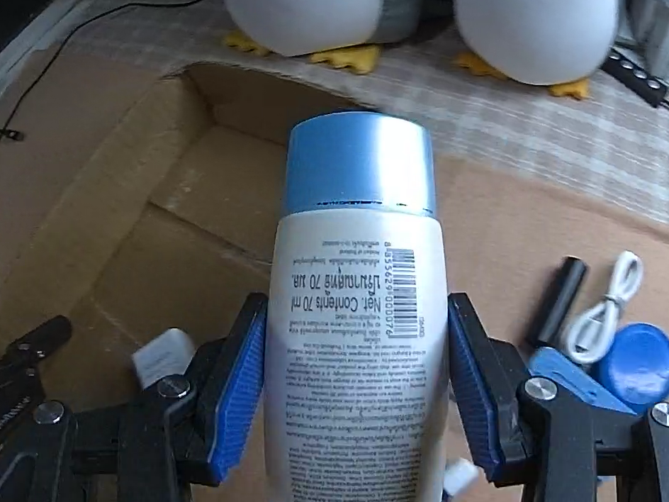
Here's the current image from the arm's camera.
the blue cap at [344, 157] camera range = 11.3cm
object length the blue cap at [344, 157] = 4.0cm
